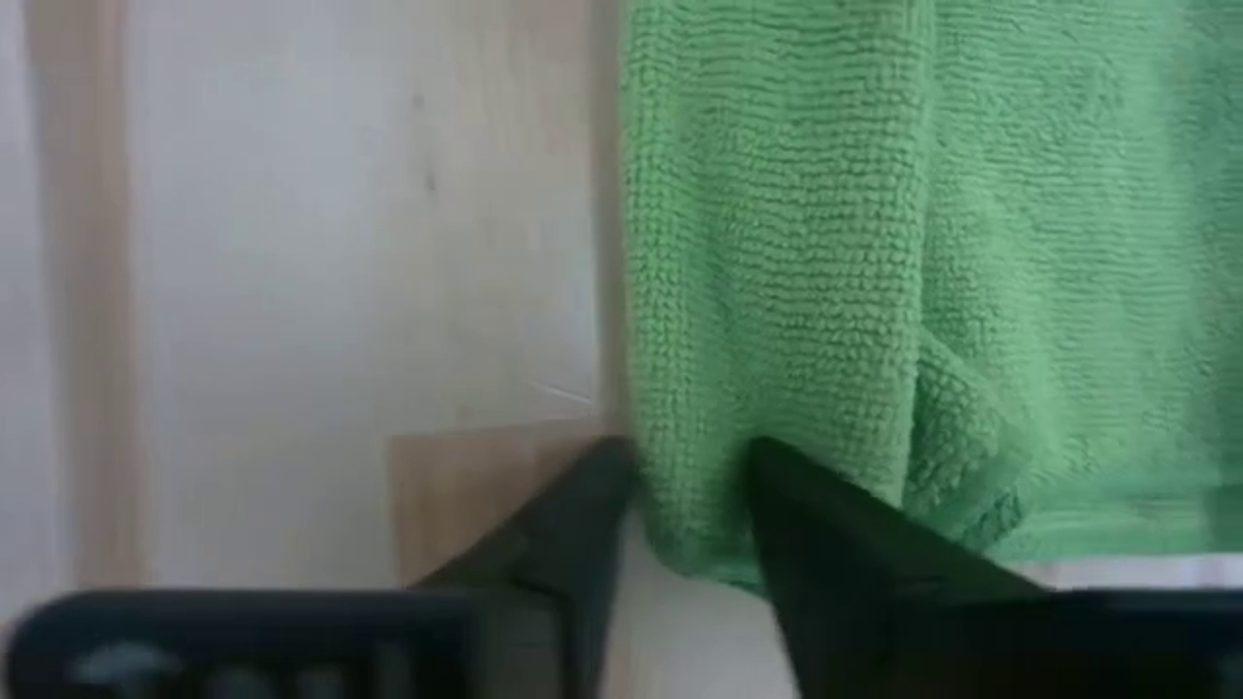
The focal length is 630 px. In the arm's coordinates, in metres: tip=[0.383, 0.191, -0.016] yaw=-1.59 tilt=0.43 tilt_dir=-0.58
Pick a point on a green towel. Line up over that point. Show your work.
Green towel: at (999, 107)
Where the gripper would land: (680, 456)
Offset right in the picture ≈ 0.066 m
Offset up in the picture ≈ 0.067 m
Picture right, in the arm's axes = (cos(yaw), sin(yaw)) = (cos(-1.59), sin(-1.59)) = (-0.019, -1.000)
Picture up, in the arm's axes = (-sin(yaw), cos(yaw)) = (1.000, -0.019)
Move = offset right * picture right + offset up * picture up = 0.066 * (-0.019, -1.000) + 0.067 * (1.000, -0.019) = (0.066, -0.067) m
Target = tip + move = (0.383, 0.191) + (0.066, -0.067) = (0.449, 0.124) m
Distance to move = sqrt(0.066^2 + (-0.067)^2) = 0.094 m
Already lined up (within 0.02 m)? 0.094 >= 0.02, so no
